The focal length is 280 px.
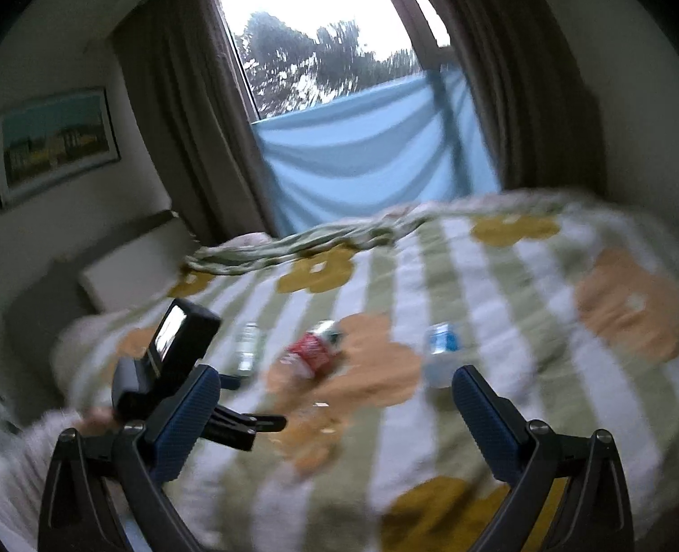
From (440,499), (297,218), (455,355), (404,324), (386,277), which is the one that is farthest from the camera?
(297,218)

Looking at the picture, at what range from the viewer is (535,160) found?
32.73 inches

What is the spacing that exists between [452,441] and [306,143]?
128.3 cm

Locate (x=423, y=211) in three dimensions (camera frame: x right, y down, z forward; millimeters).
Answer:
(270, -208, 851)

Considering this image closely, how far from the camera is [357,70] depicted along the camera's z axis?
3.400ft

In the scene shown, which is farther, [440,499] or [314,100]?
[314,100]

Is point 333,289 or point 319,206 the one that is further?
point 319,206

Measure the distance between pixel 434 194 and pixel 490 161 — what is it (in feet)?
1.02

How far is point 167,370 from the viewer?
0.18 metres

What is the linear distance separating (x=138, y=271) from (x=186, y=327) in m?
1.08

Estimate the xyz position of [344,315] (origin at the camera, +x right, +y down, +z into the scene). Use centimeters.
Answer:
(1.0, 8.2, 57.3)

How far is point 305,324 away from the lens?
58.7cm

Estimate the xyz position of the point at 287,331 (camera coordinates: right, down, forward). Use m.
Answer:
(-0.113, 0.119, 0.581)

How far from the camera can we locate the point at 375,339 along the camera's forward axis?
1.542 feet

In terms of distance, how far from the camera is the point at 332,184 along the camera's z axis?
1.27 m

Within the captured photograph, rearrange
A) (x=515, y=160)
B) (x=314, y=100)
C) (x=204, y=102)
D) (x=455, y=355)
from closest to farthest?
1. (x=455, y=355)
2. (x=515, y=160)
3. (x=204, y=102)
4. (x=314, y=100)

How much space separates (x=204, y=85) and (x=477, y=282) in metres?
1.33

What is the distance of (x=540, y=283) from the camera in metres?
0.41

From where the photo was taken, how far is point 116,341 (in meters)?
0.60

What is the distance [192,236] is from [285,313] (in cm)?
97.2

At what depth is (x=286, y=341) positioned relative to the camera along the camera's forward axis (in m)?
0.55

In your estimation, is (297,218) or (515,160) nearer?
(515,160)

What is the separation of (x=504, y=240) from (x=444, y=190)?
705mm
